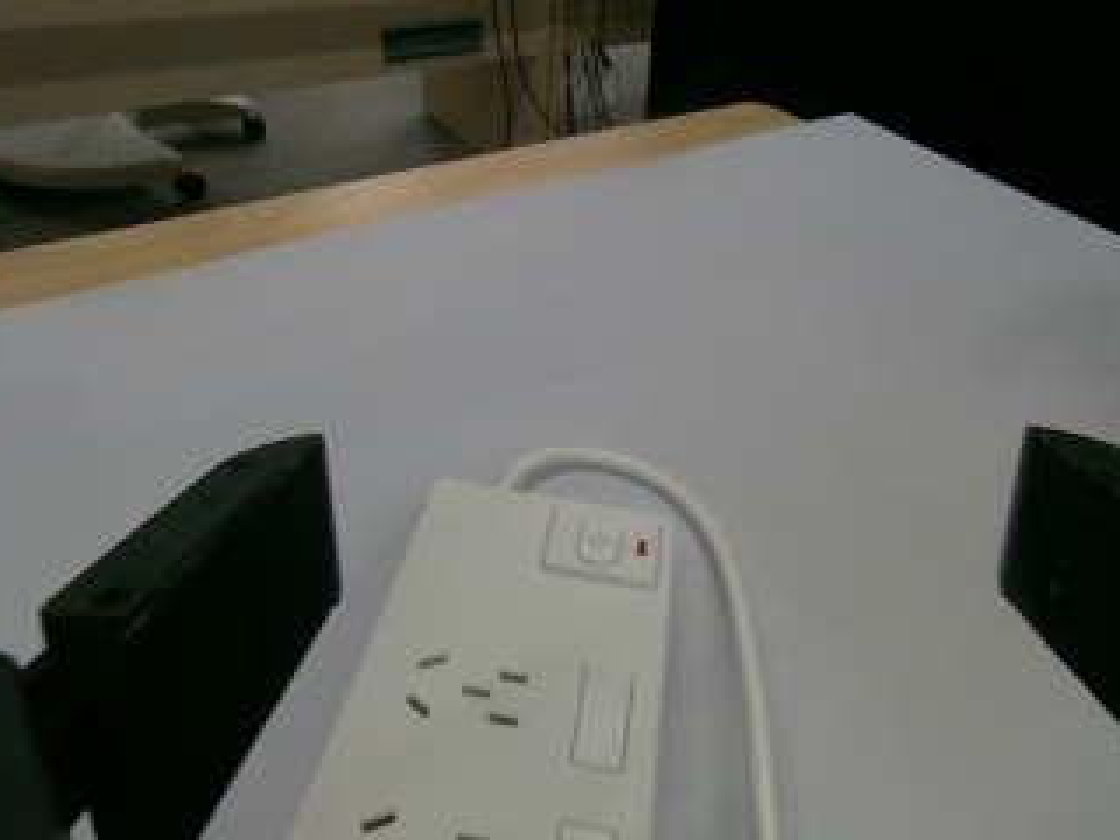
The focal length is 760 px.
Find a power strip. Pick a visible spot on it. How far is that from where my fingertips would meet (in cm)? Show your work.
Where the fingertips would meet: pixel (653, 470), depth: about 11.4 cm
Power strip: pixel (491, 743), depth: about 19.9 cm
Ahead = object depth - fingertip depth = 19.9 - 11.4 = 8.5 cm
Right of the fingertips: about -3.5 cm
Down from the fingertips: about 7.7 cm
Distance = sqrt(ahead^2 + right^2 + down^2) = sqrt(8.5^2 + (-3.5)^2 + 7.7^2) = 12.0 cm
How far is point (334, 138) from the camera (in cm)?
192.7
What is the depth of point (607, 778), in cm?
19.5
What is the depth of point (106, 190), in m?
1.640
